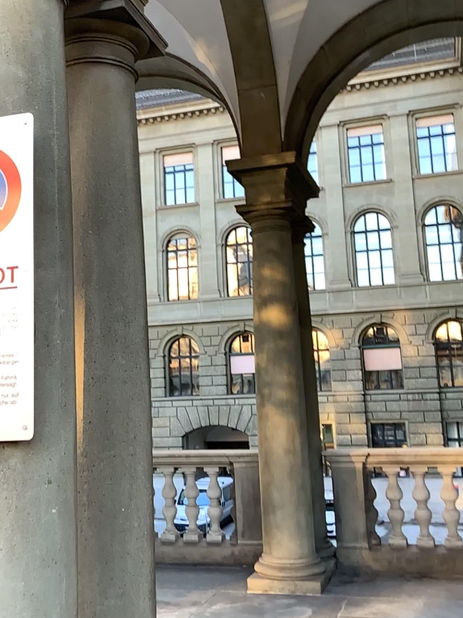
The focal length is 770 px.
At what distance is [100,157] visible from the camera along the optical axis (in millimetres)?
3100

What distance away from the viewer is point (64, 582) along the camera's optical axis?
2415 millimetres

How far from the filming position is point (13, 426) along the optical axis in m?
2.30

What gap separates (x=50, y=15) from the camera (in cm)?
255

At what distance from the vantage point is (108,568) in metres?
2.96

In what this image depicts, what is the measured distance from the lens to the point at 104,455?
2976 mm

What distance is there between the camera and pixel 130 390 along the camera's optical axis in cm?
304

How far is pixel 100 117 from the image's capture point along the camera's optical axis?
10.2ft

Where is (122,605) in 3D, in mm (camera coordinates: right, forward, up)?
(-409, 2953, -1103)

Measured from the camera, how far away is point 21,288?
236cm

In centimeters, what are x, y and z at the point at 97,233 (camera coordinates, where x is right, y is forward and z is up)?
(-54, 306, 30)
